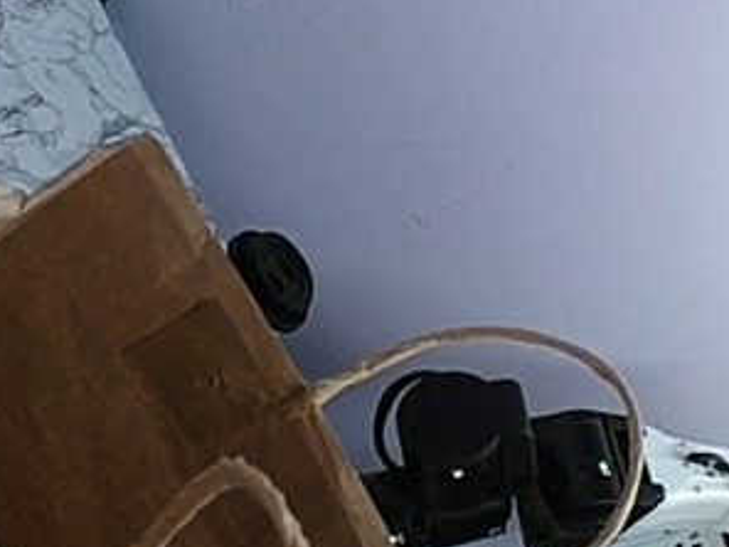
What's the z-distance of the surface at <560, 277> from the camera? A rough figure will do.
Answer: 82 cm
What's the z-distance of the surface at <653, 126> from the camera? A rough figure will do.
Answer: 76 cm
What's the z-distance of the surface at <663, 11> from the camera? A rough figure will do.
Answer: 74 cm
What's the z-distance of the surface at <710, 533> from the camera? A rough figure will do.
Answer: 52 cm
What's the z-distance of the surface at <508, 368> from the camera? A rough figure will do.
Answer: 85 cm
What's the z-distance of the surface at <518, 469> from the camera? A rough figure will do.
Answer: 44 cm
